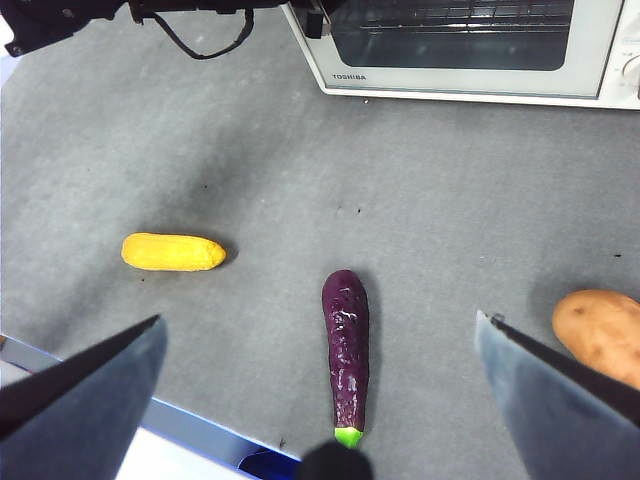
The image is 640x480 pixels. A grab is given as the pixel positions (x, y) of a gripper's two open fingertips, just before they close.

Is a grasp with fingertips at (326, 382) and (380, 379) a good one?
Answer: Yes

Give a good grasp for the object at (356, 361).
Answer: [[324, 358], [381, 352]]

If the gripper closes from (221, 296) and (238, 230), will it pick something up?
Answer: No

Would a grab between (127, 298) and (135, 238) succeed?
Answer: No

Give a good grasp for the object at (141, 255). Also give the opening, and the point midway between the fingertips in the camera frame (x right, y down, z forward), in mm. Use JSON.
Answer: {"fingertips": [[174, 289], [180, 228]], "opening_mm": 79, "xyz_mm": [-180, 24, 539]}

